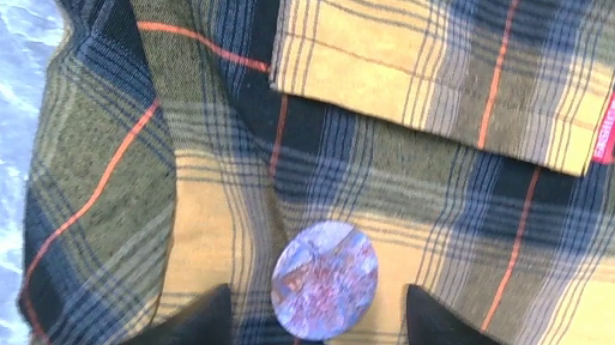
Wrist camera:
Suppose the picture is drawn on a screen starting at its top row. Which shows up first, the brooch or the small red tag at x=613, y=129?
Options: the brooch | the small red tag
the small red tag
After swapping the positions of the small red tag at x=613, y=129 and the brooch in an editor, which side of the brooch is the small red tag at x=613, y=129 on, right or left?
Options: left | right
left
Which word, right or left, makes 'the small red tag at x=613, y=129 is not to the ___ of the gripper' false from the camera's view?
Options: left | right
right
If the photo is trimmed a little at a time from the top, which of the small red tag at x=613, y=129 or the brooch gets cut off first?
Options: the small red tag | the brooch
the small red tag
